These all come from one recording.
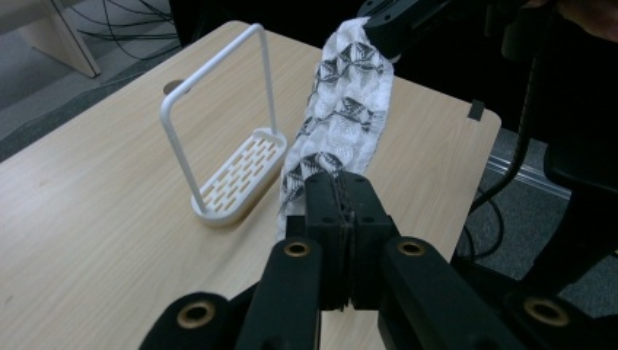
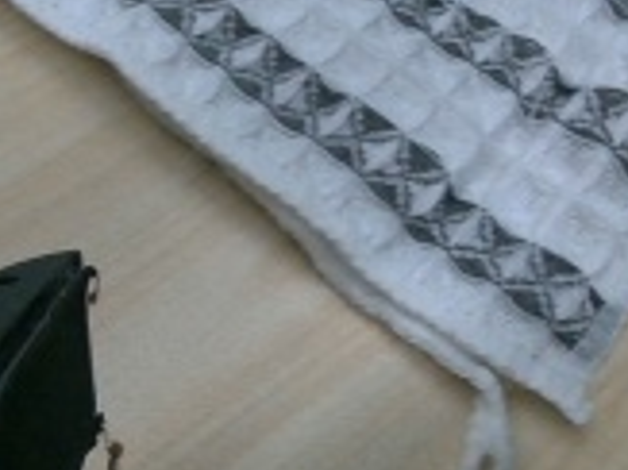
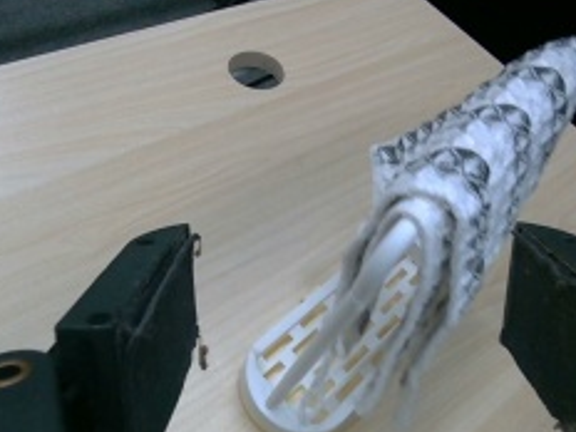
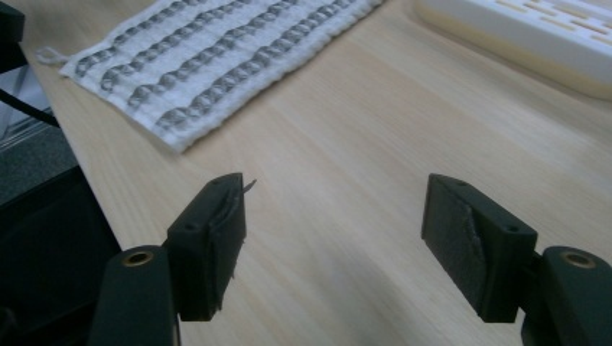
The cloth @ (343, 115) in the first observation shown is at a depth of 13.3 centimeters.
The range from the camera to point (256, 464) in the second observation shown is 11.7 centimeters.
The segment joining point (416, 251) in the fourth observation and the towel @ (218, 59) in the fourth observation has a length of 17.3 centimeters.
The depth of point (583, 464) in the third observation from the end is 12.1 centimeters.
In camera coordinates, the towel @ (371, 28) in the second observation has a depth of 15.8 centimeters.
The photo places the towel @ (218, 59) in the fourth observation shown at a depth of 21.3 centimeters.
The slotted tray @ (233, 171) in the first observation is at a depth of 43.6 centimeters.
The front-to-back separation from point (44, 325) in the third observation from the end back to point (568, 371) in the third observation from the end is 4.6 centimeters.
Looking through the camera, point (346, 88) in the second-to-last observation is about 48.1 centimeters away.
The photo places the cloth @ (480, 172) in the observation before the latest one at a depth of 16.2 centimeters.
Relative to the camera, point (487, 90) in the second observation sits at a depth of 15.4 centimeters.
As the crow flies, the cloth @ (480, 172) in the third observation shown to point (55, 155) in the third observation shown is 30.6 centimeters.
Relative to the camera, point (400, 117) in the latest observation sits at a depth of 18.3 centimeters.
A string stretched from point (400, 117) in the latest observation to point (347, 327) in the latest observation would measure 11.8 centimeters.
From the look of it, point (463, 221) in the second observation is 13.9 centimeters from the camera.
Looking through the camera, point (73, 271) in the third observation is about 32.8 centimeters away.
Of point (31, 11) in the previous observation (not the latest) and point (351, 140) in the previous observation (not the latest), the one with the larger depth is point (31, 11) in the previous observation (not the latest).
